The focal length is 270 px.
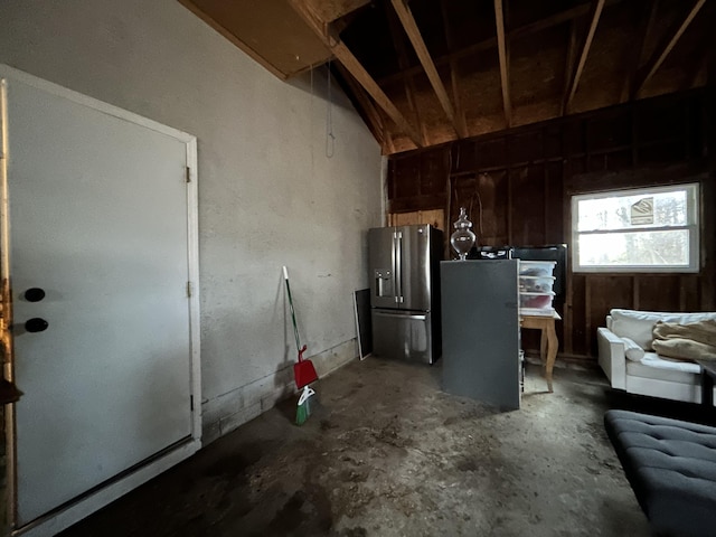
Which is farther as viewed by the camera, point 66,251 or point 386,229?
point 386,229

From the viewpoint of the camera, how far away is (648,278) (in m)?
3.24

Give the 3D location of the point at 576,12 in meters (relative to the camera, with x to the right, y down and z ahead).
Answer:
(2.15, -2.52, 2.66)

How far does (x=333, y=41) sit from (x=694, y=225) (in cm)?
434

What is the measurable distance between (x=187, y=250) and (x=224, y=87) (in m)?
1.32

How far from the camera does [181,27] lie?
72.6 inches

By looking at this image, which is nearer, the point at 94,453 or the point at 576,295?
the point at 94,453

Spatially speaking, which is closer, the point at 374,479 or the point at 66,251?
the point at 66,251

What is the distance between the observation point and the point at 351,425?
85.1 inches

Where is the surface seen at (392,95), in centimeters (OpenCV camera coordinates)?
(52, -266, 416)

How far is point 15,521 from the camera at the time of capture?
3.94 ft

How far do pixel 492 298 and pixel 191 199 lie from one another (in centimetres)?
251

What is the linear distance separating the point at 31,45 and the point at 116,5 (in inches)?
21.3

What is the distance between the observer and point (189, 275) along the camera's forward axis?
1.87 meters

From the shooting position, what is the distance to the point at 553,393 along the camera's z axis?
2639mm

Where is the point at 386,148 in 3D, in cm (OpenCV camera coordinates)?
(49, -205, 462)

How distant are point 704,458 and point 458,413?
1.41 m

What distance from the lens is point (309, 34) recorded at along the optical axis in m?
2.13

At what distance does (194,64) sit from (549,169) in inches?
166

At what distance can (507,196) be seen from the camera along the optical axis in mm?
3947

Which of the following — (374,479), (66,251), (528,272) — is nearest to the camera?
(66,251)

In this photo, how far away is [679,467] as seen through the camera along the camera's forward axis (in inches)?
41.1

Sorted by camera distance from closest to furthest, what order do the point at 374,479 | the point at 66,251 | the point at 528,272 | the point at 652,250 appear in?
the point at 66,251, the point at 374,479, the point at 528,272, the point at 652,250
